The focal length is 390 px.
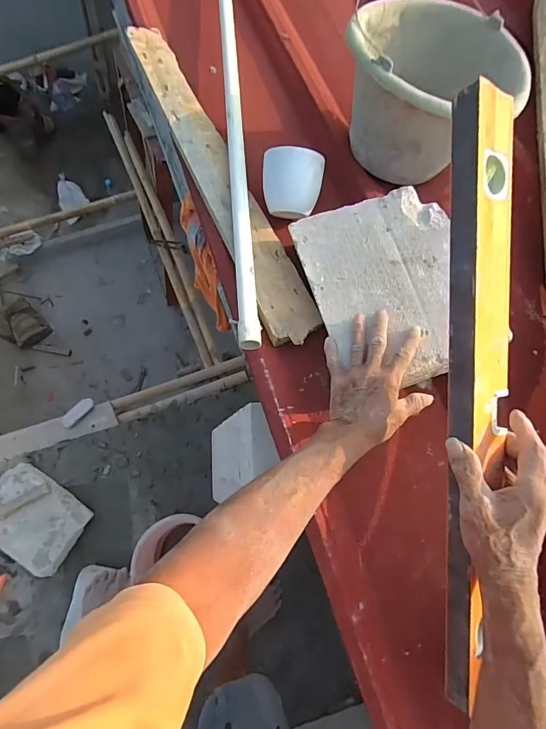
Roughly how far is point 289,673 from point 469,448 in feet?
3.646

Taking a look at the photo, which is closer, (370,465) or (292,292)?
(370,465)

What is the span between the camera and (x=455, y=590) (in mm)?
385

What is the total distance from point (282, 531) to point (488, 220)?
1.082ft

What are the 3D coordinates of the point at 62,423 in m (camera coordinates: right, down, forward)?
(-1.194, 0.331, 2.233)

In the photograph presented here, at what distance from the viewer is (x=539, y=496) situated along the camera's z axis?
1.052 feet

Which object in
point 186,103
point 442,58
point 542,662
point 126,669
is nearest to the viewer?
point 126,669

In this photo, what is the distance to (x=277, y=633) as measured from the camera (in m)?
1.136

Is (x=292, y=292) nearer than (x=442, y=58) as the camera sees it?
Yes

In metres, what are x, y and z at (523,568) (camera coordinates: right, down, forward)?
(0.204, 0.165, 0.320)

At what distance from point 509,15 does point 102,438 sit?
4.879 feet

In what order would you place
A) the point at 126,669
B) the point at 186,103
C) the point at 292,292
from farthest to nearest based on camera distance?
the point at 186,103
the point at 292,292
the point at 126,669

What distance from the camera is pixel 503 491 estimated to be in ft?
1.121

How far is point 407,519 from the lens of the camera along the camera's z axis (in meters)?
0.493

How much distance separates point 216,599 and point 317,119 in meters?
0.755

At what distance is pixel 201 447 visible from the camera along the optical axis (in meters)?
1.266

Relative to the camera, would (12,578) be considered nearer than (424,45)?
No

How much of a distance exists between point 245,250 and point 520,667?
53.8cm

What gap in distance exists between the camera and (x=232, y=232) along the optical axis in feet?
2.007

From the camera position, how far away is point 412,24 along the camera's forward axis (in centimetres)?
64.5

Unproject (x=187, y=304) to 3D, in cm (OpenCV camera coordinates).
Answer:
(-56.0, -39.2, 258.9)

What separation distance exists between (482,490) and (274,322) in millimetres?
335

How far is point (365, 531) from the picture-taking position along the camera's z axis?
0.492 m
